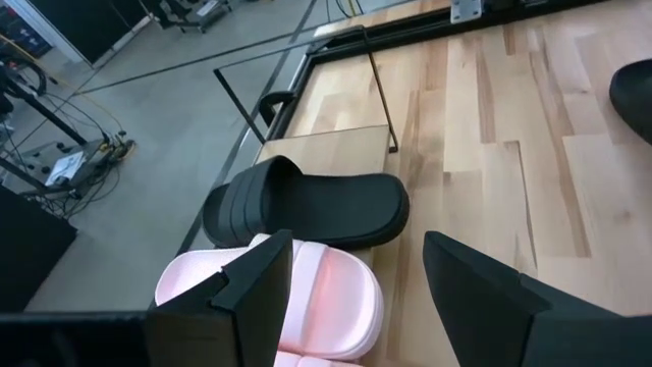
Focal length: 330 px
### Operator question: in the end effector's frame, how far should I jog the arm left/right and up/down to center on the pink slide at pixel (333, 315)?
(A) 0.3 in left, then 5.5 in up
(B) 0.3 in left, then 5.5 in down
B

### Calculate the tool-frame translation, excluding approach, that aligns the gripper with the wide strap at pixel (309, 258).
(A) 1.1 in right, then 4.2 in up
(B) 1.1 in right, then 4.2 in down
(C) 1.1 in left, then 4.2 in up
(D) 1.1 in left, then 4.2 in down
D

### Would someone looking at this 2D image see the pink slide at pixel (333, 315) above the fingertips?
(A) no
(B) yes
A

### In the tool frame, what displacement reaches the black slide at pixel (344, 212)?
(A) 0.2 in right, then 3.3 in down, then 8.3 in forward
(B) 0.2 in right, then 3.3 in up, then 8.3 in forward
A

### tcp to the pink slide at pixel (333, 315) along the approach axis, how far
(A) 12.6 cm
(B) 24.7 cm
A

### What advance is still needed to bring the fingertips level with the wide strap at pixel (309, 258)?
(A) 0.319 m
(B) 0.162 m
B

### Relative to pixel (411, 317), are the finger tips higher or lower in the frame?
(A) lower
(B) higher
B

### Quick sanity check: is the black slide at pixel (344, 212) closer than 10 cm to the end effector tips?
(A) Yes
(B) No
B

